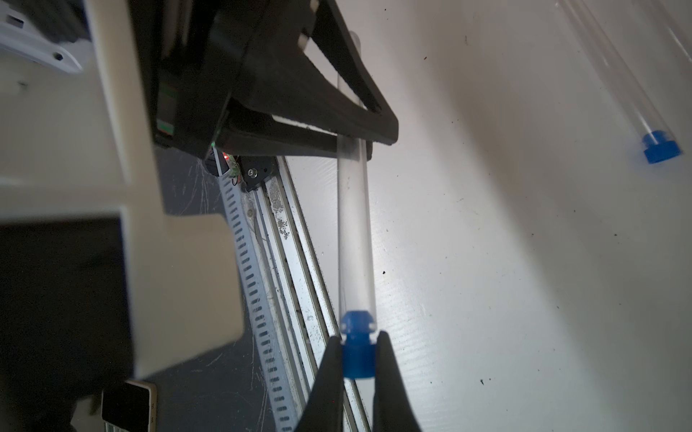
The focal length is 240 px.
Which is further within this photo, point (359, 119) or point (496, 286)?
point (496, 286)

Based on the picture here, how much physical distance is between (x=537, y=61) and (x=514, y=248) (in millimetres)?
160

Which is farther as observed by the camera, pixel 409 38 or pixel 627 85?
pixel 409 38

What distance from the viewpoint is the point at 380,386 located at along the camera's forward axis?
0.070m

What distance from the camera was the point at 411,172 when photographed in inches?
10.31

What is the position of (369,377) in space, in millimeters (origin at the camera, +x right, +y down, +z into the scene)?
(6, 54, 85)

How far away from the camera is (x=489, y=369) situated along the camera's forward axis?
22.1 cm

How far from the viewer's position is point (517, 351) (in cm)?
21.3

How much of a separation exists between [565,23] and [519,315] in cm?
24.4

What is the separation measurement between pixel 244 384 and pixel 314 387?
1.165 ft

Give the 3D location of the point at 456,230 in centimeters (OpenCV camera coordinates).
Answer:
(10.3, 1.7, 24.0)

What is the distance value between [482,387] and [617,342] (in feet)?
0.355

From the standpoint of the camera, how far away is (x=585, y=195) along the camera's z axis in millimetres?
200

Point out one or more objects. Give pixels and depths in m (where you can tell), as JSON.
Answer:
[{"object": "blue stopper", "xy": [357, 355], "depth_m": 0.087}, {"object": "clear test tube", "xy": [353, 232]}]

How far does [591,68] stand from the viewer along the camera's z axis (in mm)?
203

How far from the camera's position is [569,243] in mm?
203

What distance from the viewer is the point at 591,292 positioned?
19.5cm

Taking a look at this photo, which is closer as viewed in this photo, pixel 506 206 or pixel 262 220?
pixel 506 206
